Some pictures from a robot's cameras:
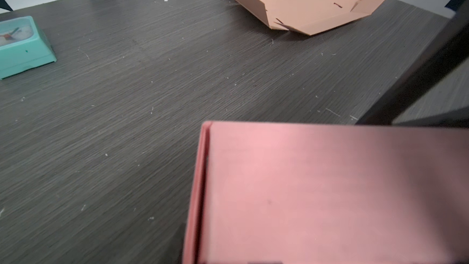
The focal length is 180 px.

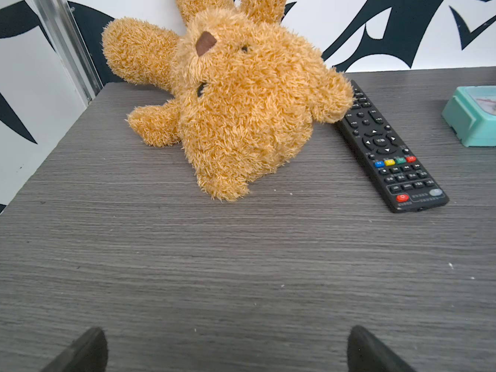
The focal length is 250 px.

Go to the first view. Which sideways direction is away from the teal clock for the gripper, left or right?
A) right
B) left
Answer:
A
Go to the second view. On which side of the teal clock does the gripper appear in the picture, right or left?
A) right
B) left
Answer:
B
